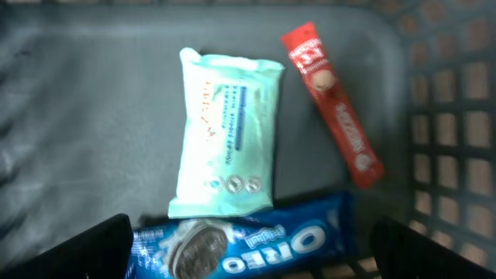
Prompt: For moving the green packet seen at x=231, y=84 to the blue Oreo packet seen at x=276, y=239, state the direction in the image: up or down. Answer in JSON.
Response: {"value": "down"}

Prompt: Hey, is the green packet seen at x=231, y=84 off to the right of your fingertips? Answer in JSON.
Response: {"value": false}

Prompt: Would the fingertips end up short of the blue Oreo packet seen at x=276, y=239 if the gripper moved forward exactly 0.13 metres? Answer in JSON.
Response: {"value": false}

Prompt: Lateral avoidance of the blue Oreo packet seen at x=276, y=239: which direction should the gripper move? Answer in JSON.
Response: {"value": "left"}

